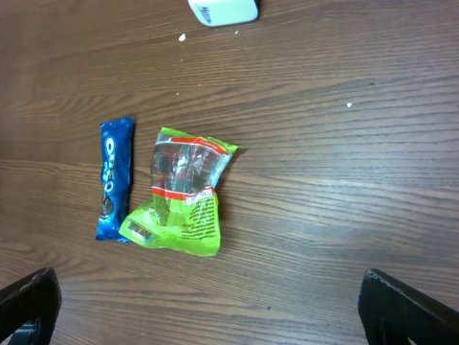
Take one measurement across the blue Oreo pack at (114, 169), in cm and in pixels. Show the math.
True size ≈ 18.5 cm
Edge pixels: (112, 238), (116, 119)
Size in pixels = √((116 - 112)² + (238 - 119)²) = 119 px
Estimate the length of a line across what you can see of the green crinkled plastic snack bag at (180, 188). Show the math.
True size ≈ 14.8 cm
Edge pixels: (167, 247), (192, 136)
Size in pixels = √((192 - 167)² + (247 - 136)²) = 114 px
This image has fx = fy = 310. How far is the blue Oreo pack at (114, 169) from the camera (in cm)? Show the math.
Distance = focal length × true size / size in pixels = 310 × 18.5 / 119 = 48.2 cm
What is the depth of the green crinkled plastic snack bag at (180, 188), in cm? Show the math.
Distance = focal length × true size / size in pixels = 310 × 14.8 / 114 = 40.2 cm
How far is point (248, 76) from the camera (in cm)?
42.5
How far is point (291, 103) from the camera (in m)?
0.394
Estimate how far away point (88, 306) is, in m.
0.507
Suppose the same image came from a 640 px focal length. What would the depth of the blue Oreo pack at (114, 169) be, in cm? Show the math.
Distance = focal length × true size / size in pixels = 640 × 18.5 / 119 = 99.5 cm
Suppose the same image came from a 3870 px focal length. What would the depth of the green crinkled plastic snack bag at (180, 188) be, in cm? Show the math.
Distance = focal length × true size / size in pixels = 3870 × 14.8 / 114 = 502.4 cm
